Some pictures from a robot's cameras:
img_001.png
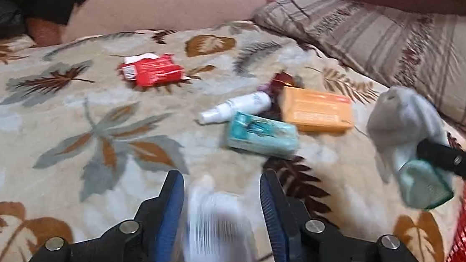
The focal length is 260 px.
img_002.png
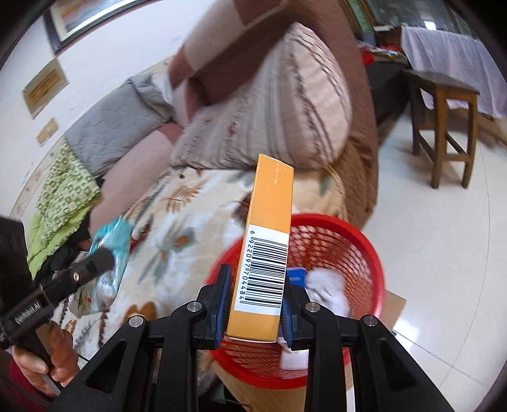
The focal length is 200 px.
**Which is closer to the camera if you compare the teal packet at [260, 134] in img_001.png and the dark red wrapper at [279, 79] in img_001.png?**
The teal packet

